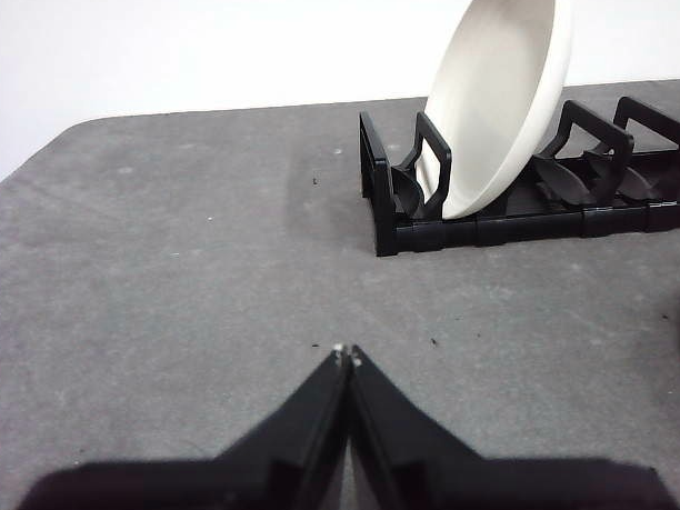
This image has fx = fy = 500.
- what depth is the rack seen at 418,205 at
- 41.0 cm
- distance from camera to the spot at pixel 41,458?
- 25.3 cm
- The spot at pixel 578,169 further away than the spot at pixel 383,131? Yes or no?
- no
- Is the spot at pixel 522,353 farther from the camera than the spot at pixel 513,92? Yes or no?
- no
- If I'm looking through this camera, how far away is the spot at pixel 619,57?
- 73.9 cm
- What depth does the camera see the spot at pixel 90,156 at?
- 60.8 cm
